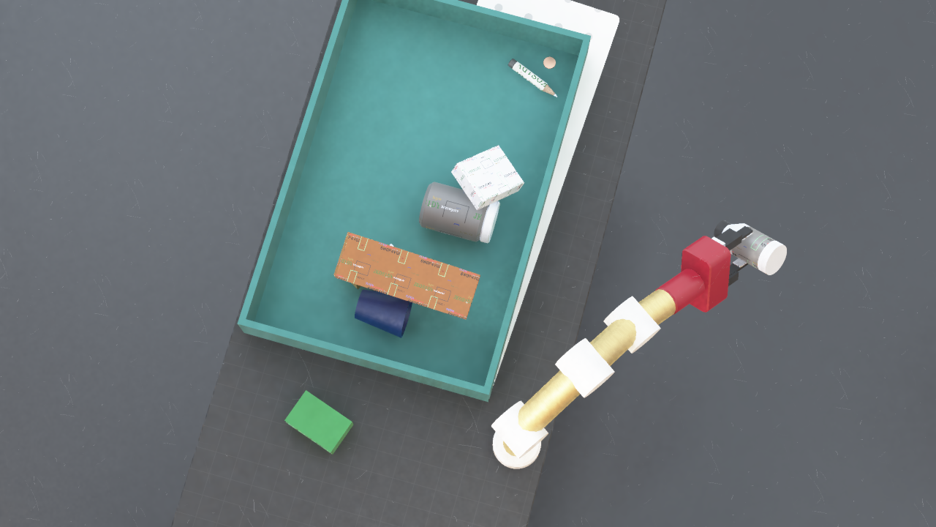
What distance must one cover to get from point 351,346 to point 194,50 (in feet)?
3.45

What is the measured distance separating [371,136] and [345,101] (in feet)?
0.24

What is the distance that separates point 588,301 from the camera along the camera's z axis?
319.0 centimetres

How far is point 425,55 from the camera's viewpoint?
262.8cm

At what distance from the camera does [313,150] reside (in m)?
2.59

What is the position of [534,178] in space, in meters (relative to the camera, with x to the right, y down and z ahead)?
(0.106, -0.136, 2.580)

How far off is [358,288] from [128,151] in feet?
3.06

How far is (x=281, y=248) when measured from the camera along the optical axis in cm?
255.5

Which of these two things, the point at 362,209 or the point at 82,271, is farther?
the point at 82,271

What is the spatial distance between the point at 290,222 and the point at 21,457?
3.026 ft

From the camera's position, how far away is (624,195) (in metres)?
3.24

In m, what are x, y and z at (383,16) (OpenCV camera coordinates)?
(-0.139, -0.407, 2.644)

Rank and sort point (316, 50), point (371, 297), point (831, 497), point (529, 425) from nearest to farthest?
1. point (529, 425)
2. point (371, 297)
3. point (831, 497)
4. point (316, 50)

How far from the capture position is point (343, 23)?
2581 mm

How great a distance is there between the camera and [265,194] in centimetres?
324.3

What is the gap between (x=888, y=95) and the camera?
10.783 ft

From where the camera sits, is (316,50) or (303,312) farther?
(316,50)
